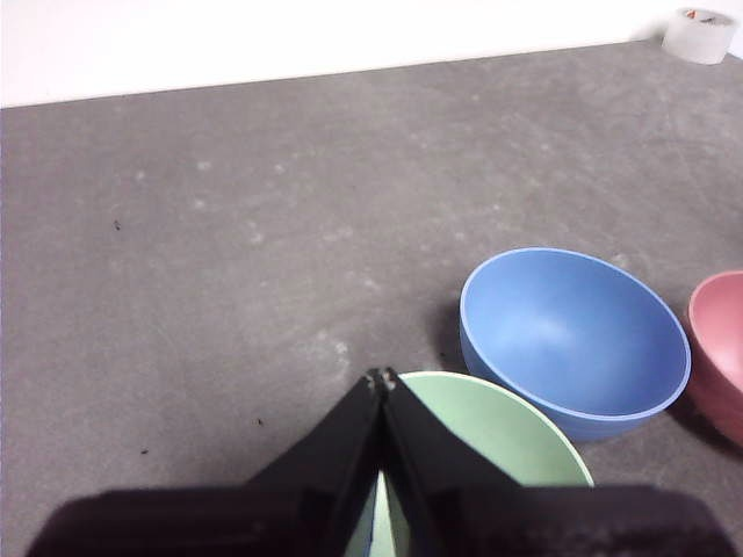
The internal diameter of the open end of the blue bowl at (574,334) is 14.6 cm.
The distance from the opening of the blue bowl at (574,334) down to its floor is 7.2 cm.
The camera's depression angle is 44°.
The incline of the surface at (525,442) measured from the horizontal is 68°.
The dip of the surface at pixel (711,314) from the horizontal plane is 61°.
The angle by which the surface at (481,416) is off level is 69°.
